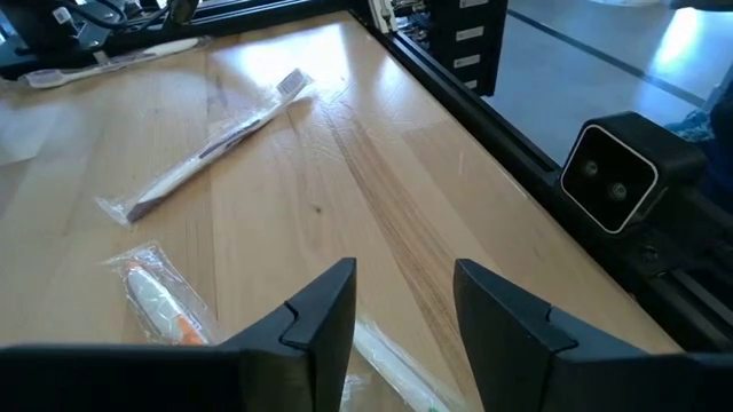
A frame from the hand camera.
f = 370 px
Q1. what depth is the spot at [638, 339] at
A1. 15.8 cm.

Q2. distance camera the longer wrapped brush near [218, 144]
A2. 27.8 cm.

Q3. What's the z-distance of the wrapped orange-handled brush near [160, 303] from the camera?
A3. 18.3 cm.

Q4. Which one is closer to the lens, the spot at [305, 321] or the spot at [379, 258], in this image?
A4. The spot at [305, 321].

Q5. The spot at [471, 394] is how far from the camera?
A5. 14.8 cm.

